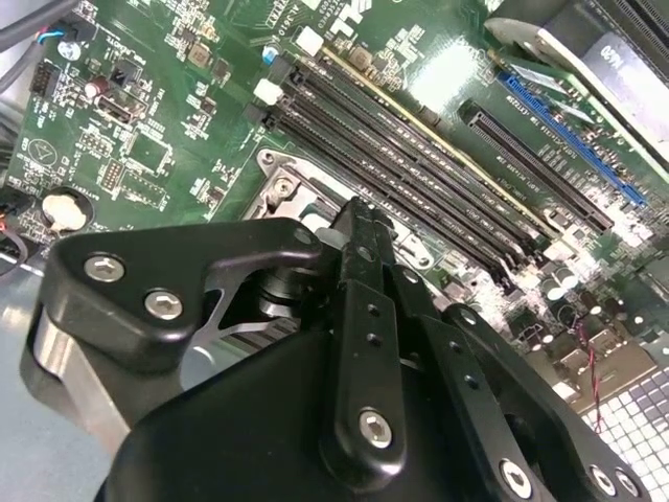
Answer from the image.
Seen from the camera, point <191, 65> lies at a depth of 16.6 cm.
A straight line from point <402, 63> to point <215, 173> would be 9.4 cm long.
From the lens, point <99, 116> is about 17.8 cm away.
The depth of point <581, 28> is 9.7 cm.
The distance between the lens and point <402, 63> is 16.4 cm.
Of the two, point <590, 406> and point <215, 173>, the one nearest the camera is point <215, 173>.
